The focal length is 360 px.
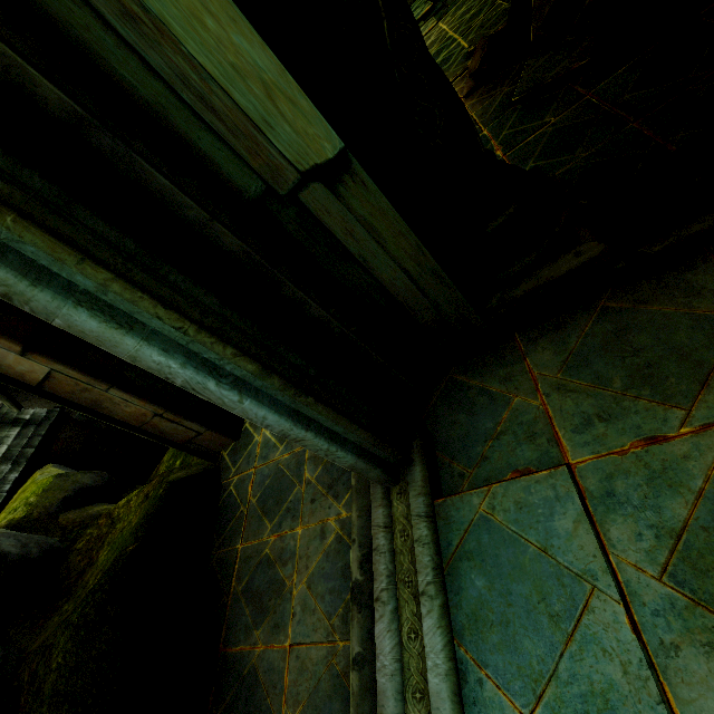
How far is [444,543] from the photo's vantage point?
2115 mm

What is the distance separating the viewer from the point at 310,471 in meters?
4.06

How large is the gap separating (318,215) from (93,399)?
447cm

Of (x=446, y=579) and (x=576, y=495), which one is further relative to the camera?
(x=446, y=579)

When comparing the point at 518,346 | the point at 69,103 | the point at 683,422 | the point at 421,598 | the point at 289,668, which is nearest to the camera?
the point at 69,103

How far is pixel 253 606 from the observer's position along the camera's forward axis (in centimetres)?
358

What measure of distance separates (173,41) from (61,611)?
6002 mm

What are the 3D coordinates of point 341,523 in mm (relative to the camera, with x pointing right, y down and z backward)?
(-143, 1579, -3379)

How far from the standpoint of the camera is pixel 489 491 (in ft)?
6.90

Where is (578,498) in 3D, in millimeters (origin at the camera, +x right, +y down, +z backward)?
(1117, 712, -1801)

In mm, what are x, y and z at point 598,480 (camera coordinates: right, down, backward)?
(1226, 626, -1812)

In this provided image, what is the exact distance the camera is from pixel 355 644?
2.37 m

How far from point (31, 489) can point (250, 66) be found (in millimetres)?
9532

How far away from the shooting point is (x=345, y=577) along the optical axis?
3.06 metres

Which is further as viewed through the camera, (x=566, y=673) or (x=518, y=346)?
(x=518, y=346)

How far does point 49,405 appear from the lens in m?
4.70

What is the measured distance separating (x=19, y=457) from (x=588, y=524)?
46.1ft

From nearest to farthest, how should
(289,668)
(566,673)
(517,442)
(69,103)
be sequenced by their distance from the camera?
(69,103) → (566,673) → (517,442) → (289,668)

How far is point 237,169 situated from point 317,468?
124 inches

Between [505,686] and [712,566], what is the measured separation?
101 centimetres

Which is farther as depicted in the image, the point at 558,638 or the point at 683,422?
the point at 683,422

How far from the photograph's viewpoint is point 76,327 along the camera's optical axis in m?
1.35

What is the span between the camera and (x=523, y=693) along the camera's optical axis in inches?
61.6
